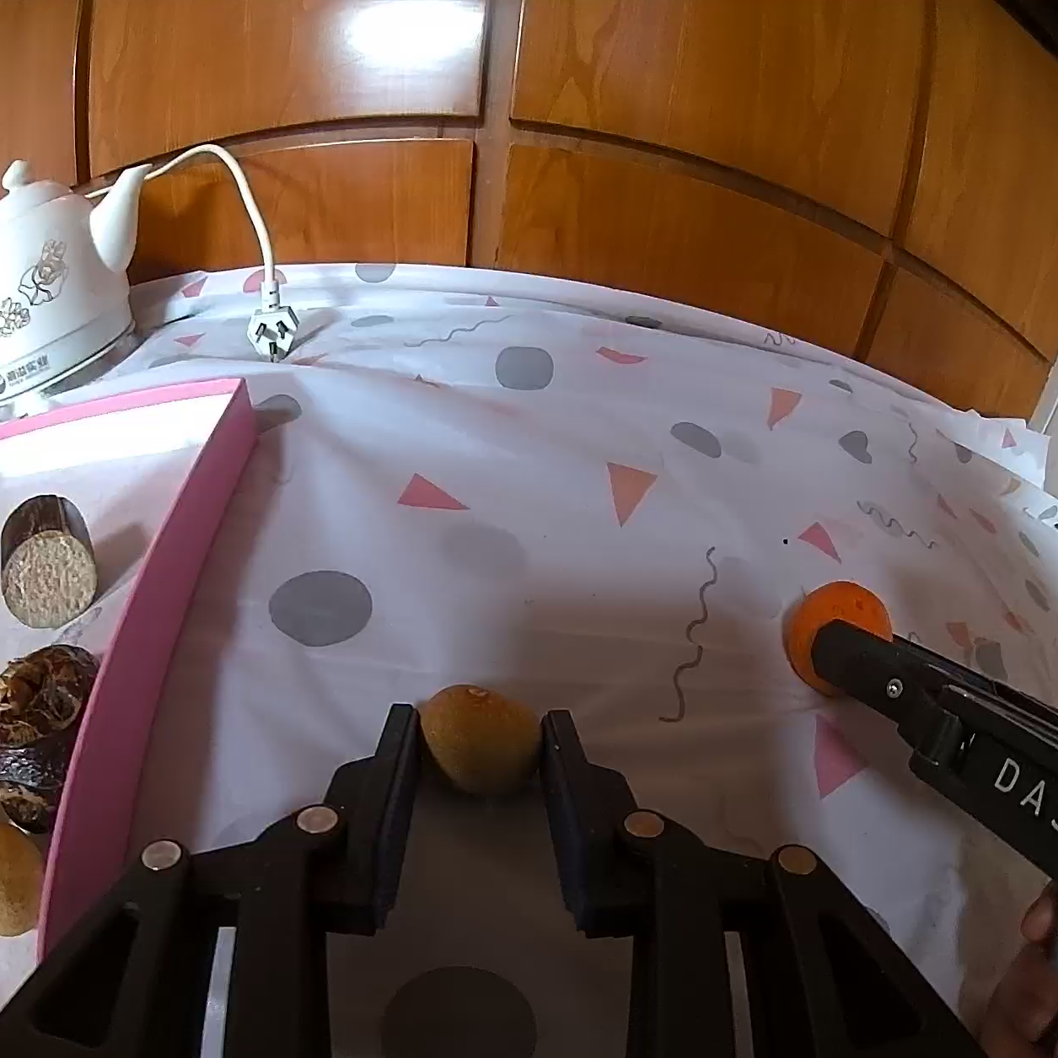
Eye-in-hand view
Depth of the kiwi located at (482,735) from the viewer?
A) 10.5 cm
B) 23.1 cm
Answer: A
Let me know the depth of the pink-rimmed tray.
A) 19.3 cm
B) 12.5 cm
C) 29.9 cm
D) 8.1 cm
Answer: A
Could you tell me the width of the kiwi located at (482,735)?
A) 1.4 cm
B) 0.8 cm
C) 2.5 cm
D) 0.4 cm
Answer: C
